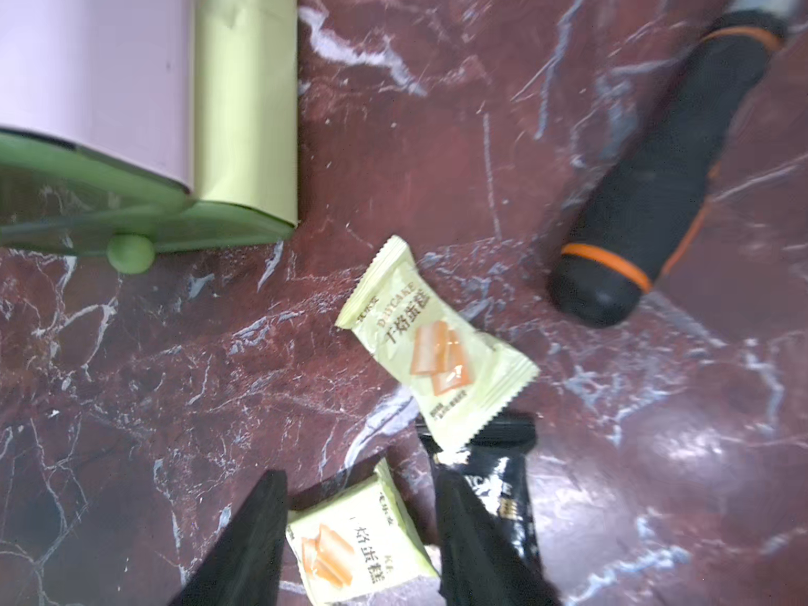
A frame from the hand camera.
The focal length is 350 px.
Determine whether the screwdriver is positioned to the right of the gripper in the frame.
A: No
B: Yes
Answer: B
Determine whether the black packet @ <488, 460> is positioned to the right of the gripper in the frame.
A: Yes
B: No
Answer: A
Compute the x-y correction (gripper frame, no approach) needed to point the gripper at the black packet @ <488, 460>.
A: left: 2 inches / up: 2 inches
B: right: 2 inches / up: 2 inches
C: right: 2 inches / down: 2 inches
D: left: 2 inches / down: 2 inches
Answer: C
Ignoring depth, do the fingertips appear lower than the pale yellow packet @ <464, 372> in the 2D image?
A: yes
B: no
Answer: A
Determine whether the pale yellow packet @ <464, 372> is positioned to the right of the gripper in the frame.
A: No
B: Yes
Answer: B
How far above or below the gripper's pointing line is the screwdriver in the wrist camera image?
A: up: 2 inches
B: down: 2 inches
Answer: A
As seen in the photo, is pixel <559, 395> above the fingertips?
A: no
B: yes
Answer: B
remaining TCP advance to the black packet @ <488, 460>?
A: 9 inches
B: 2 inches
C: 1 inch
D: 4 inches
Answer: B
